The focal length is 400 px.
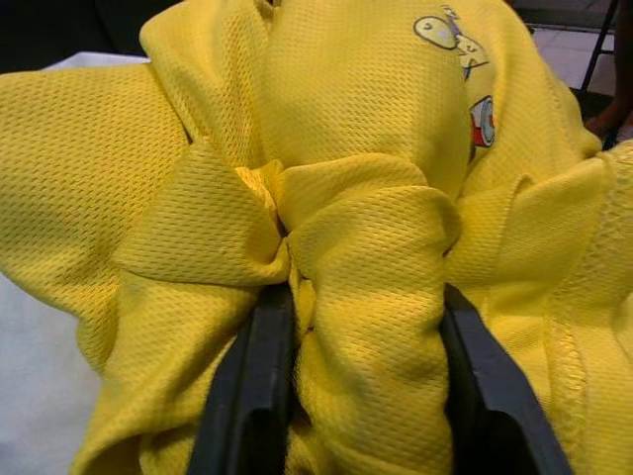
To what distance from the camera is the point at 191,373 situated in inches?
3.13

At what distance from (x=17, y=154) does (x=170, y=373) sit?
5.6 cm

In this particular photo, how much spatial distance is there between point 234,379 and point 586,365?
79 mm

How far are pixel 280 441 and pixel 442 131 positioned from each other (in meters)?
0.074

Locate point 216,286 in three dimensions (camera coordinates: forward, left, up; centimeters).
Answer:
(8.6, 2.2, -1.2)

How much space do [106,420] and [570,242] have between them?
0.109m

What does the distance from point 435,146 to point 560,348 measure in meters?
0.056

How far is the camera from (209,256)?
0.274ft

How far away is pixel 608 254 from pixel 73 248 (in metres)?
0.123

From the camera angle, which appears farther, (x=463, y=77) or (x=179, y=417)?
(x=463, y=77)

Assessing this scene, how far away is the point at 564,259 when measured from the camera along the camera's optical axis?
0.097m

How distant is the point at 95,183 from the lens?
0.089 m

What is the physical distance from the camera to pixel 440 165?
0.320 ft

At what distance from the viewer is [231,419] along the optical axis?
0.064m

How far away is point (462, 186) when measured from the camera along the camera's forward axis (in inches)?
4.31

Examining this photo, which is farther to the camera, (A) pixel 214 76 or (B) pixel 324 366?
(A) pixel 214 76

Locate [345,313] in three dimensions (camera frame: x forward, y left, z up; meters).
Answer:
(0.076, -0.006, -0.016)

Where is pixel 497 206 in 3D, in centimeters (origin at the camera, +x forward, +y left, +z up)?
(10.1, -4.6, 0.6)

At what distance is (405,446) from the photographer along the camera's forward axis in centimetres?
6.9

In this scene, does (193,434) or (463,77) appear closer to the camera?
(193,434)

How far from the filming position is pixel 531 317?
0.333 ft
